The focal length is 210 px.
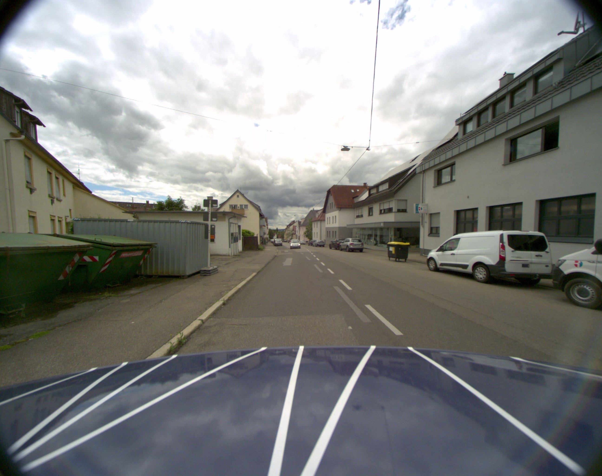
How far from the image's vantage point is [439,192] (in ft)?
51.4

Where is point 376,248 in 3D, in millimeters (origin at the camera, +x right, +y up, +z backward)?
(9568, -991, -27215)

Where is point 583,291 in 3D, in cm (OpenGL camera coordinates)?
(616, -113, -464)

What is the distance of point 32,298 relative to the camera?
170 inches

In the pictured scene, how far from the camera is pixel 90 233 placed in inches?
301

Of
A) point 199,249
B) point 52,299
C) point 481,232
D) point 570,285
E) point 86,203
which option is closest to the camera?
point 52,299

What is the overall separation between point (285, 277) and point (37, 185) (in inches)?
601

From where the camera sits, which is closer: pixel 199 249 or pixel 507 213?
pixel 199 249

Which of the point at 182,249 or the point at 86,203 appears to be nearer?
the point at 182,249

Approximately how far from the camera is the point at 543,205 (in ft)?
30.2

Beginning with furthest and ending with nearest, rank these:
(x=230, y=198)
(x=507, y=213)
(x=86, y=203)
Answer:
1. (x=230, y=198)
2. (x=86, y=203)
3. (x=507, y=213)

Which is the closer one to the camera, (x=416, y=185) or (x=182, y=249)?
(x=182, y=249)

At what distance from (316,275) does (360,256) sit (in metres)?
11.0

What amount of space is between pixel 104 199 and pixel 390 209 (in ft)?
106

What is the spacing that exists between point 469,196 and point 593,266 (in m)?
9.77

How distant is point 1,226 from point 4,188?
1664 mm

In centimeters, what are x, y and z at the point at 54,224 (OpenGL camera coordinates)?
(-1682, 110, -1439)

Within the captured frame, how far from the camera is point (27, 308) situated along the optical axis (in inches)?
171

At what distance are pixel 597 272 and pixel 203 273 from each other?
1100 cm

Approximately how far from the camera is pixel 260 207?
64.1 metres

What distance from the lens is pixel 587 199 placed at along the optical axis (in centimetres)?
768

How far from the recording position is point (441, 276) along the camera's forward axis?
9438 millimetres

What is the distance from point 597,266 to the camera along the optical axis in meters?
4.46
